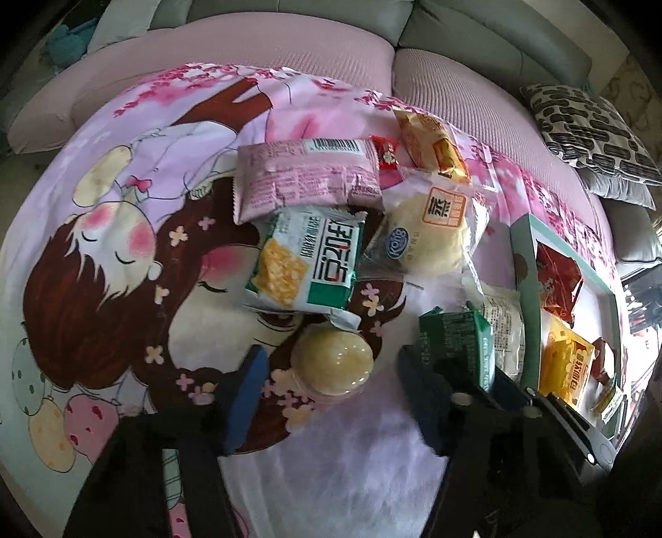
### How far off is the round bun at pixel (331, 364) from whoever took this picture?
4.4 inches

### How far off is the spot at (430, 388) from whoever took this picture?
3.3 inches

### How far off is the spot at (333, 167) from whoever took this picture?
5.6 inches

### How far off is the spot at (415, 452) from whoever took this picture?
5.0 inches

